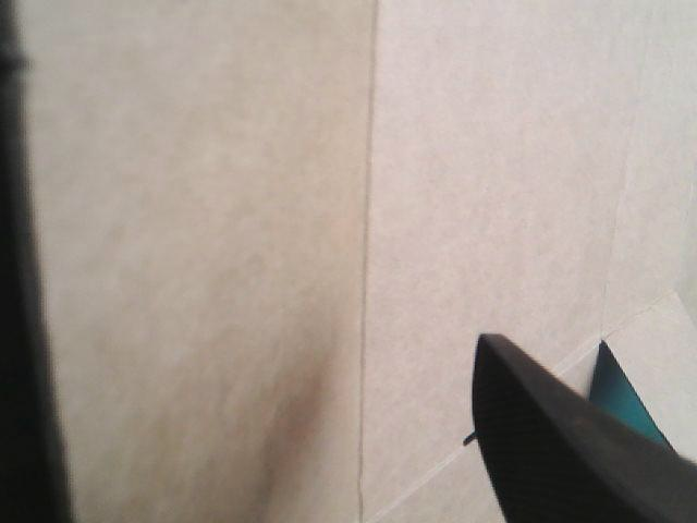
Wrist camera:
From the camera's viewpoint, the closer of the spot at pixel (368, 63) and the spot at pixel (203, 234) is the spot at pixel (203, 234).
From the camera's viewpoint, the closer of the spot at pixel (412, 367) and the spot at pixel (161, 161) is the spot at pixel (161, 161).
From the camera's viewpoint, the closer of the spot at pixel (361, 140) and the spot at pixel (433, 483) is the spot at pixel (361, 140).
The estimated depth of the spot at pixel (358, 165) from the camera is 0.145m.
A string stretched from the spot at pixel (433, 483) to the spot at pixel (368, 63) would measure 0.160m.
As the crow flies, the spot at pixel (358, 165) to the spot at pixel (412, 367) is 0.077m.
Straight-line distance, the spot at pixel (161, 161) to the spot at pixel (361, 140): 0.055m.
